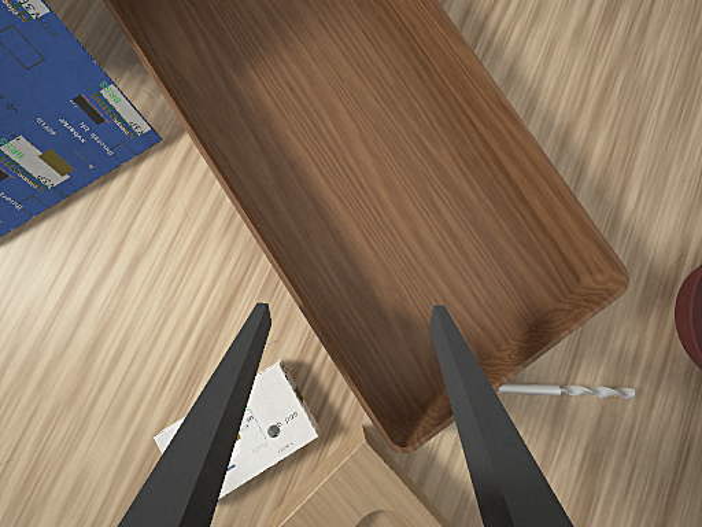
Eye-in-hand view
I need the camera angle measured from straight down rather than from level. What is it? roughly 7°
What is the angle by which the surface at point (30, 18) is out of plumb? roughly 47°
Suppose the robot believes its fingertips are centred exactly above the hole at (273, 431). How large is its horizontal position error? roughly 72mm
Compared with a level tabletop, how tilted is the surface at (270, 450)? roughly 0°
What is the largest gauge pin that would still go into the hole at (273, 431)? roughly 6mm
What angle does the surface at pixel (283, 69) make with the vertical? roughly 90°
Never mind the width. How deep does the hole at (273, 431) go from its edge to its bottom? roughly 6mm
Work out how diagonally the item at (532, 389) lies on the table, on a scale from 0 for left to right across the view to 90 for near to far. roughly 4°
